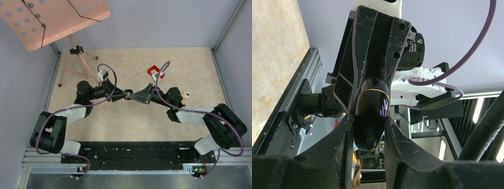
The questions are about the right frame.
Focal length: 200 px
Distance from the claw tips to the glossy black charging case at column 371, row 105 is estimated at 2 centimeters.
